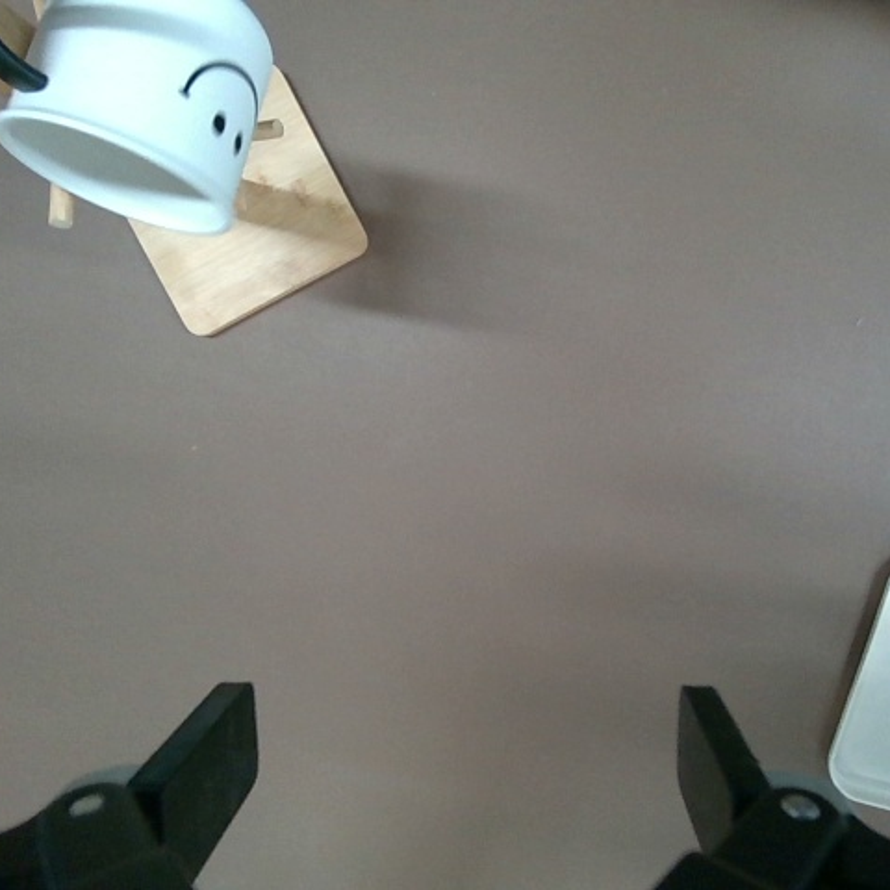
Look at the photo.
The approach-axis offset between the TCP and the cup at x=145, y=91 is 4.7 inches.
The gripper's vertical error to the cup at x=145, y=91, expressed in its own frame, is 7.4 inches up.
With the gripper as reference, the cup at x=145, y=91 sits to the left.
